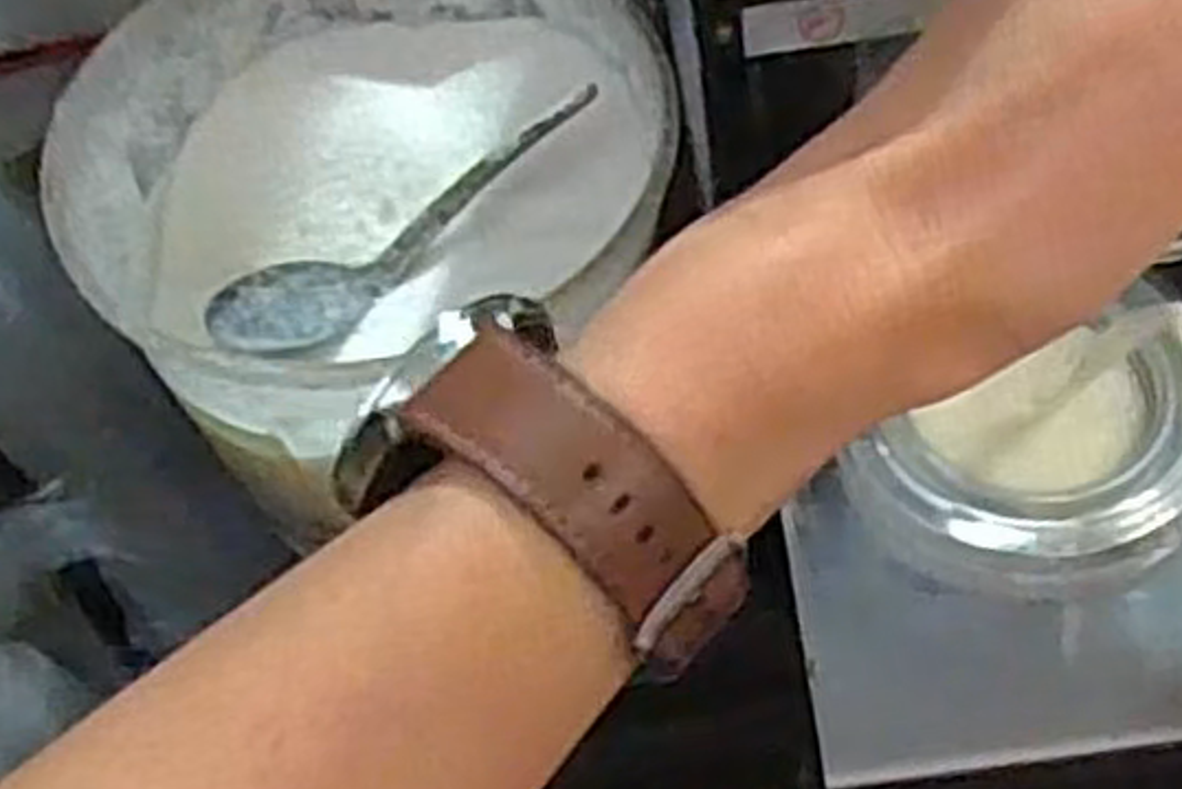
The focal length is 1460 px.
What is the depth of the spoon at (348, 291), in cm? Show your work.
Edges: (203, 315), (598, 97)
Actual size across the line of sight: about 16.6 cm
Size in pixels = sqrt((598 - 203)^2 + (315 - 97)^2) = 451 px
Depth = focal length * actual size / size in pixels = 1460 * 16.6 / 451 = 53.7 cm
